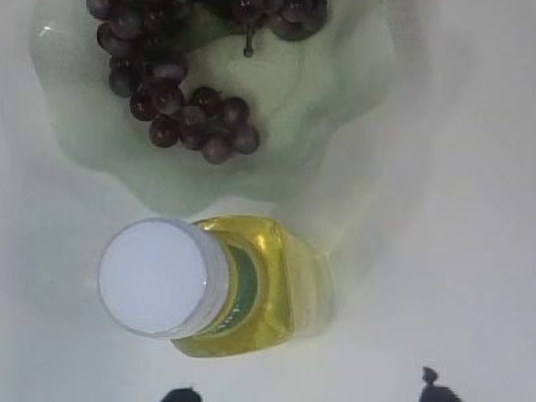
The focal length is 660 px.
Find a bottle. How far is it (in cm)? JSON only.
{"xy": [221, 287], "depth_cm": 22.6}
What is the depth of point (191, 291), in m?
0.215
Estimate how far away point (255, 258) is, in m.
0.272
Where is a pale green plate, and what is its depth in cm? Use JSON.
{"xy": [309, 88], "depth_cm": 42.4}
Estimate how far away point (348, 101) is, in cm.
38.9
